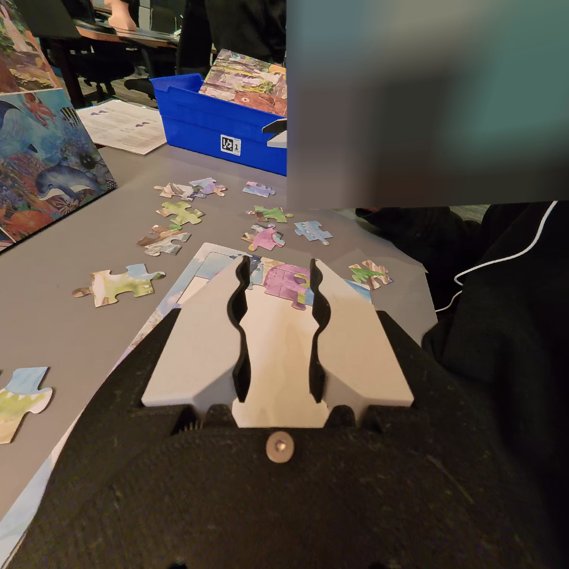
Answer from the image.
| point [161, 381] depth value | 6.7 centimeters. |
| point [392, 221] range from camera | 37.4 centimeters. |
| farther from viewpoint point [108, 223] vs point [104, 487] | Point [108, 223]. |
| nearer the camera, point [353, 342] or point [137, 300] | Point [353, 342]. |
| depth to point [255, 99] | 55.5 centimeters. |
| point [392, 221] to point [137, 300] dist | 36.0 centimeters. |
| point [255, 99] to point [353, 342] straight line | 66.0 centimeters. |
